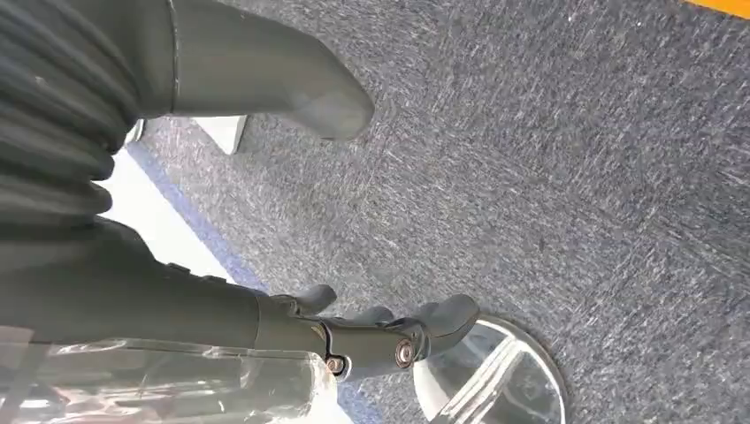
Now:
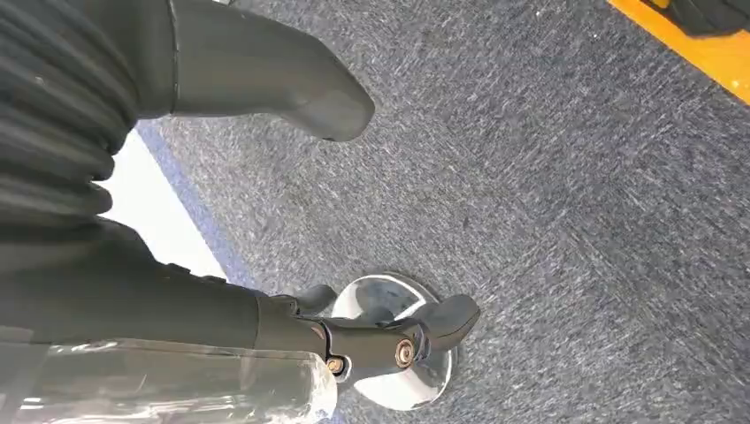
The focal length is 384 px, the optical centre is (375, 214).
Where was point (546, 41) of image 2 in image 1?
[586, 43]
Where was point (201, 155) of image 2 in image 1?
[250, 232]
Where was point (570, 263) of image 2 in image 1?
[678, 265]
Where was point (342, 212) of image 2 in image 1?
[404, 260]
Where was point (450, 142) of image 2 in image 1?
[505, 165]
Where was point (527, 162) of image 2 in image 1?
[596, 167]
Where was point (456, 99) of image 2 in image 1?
[502, 121]
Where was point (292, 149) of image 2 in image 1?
[340, 207]
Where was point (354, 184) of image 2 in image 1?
[410, 228]
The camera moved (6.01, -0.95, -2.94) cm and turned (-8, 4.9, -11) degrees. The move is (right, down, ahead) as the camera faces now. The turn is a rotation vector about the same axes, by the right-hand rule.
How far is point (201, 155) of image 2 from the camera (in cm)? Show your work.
Same point in image 1: (250, 232)
Lens distortion: small
Without the rotation = (250, 232) rotated by (8, -4.9, 11) degrees = (216, 150)
Disparity in x = 216 - 201 = 15 px
Pixels from centre = 216 - 375 = -159 px
Depth = (focal length × move right - pixels from centre × move ahead) / disparity = (384 × 6.01 - (-159) × (-2.94)) / 15 = (2307.84 - 467.46) / 15 = 1840.38 / 15 = 122.7 cm
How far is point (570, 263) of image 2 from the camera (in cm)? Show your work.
Same point in image 1: (678, 265)
Lens distortion: small
Without the rotation = (678, 265) rotated by (8, -4.9, 11) degrees = (615, 259)
Disparity in x = 615 - 570 = 45 px
Pixels from centre = 615 - 375 = 240 px
Depth = (focal length × move right - pixels from centre × move ahead) / disparity = (384 × 6.01 - 240 × (-2.94)) / 45 = (2307.84 - (-705.6)) / 45 = 3013.44 / 45 = 67.0 cm
